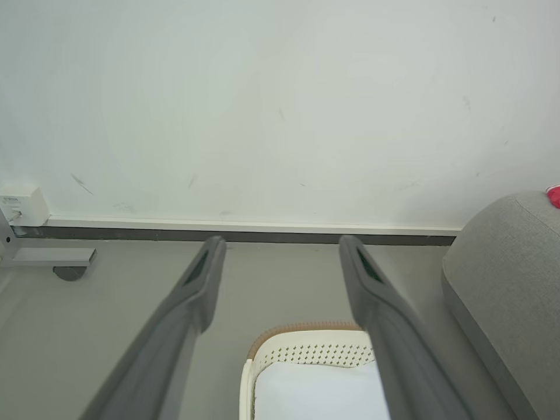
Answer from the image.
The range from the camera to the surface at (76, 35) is 52.2 cm.
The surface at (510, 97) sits 67.5 cm from the camera.
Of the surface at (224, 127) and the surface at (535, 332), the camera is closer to the surface at (535, 332).
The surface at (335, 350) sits 50.2 cm from the camera.
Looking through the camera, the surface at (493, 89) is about 66.2 cm away.
